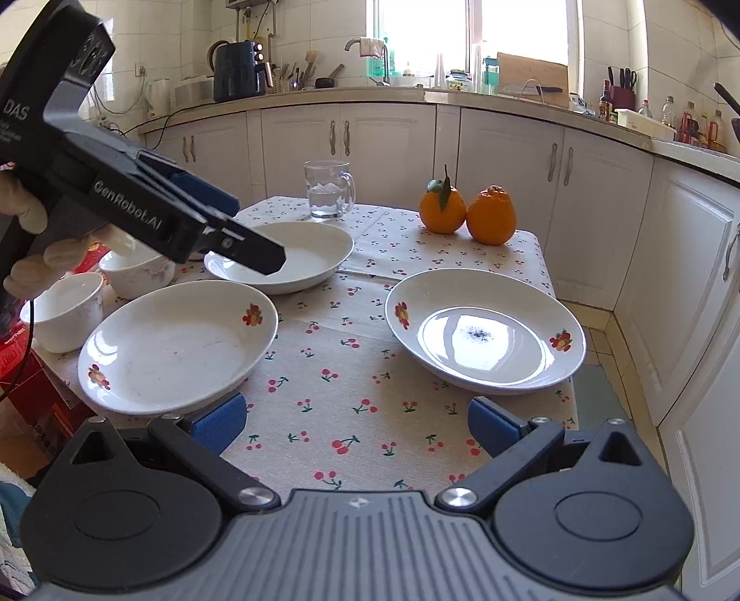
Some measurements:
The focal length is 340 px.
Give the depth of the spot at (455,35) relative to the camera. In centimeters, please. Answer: 124.6 centimeters
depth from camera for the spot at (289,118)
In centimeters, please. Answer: 123.2 centimeters
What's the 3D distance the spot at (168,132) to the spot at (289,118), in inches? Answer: 30.4 inches
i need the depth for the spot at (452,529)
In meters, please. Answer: 0.048 meters
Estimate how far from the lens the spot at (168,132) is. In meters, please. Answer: 1.435 meters
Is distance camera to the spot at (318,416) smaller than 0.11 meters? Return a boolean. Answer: False
